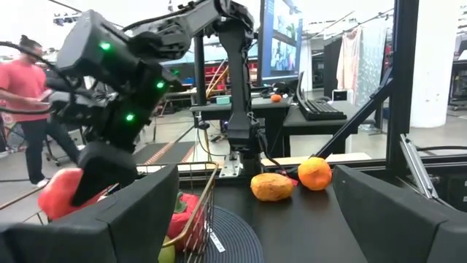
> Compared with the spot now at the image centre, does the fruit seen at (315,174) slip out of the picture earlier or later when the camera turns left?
earlier
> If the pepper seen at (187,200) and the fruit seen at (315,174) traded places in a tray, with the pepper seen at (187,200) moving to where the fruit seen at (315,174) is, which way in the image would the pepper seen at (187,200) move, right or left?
right
